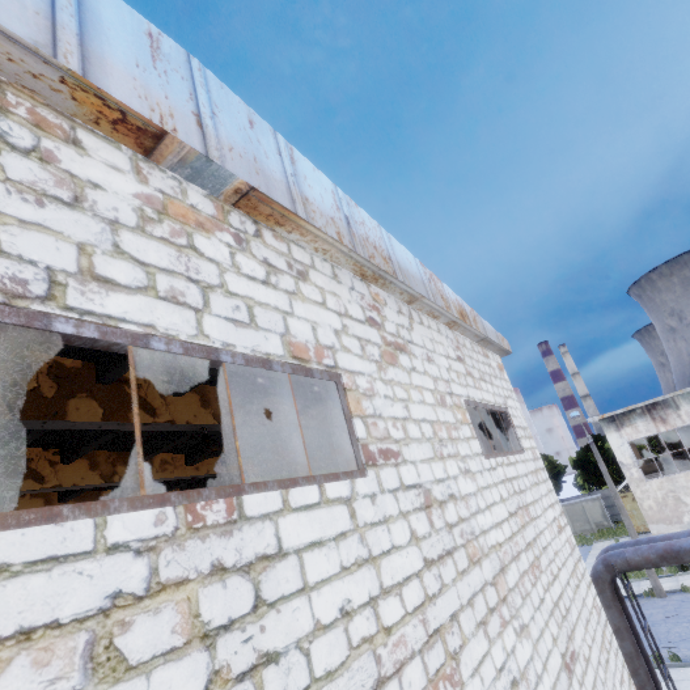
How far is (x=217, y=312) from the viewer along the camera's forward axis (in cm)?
320

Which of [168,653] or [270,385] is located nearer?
[168,653]

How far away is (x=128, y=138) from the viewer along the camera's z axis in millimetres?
3150

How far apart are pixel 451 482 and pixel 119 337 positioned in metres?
4.23

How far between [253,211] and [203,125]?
80 cm

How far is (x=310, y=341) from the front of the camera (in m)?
4.05

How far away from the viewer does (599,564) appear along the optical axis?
36.9 feet

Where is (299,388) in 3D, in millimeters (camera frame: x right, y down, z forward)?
(-1093, 1062, 10067)

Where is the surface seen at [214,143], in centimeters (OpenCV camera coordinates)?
(-109, -167, 362)

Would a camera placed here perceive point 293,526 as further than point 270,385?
No

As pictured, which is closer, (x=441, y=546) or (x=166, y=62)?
(x=166, y=62)

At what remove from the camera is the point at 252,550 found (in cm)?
251

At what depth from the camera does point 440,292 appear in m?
7.60

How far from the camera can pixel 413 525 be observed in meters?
4.08

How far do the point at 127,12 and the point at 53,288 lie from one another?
8.40 ft

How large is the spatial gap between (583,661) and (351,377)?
20.7 ft

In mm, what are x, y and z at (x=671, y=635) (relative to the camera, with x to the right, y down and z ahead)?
(14000, 12494, 17036)

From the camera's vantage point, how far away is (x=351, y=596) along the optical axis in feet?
9.84

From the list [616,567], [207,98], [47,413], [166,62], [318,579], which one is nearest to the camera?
[318,579]

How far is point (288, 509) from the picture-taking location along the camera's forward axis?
2.89 m

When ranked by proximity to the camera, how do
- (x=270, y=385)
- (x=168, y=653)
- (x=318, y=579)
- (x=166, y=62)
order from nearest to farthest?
(x=168, y=653) < (x=318, y=579) < (x=166, y=62) < (x=270, y=385)

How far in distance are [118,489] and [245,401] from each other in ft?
28.9

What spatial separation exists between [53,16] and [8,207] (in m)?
1.39
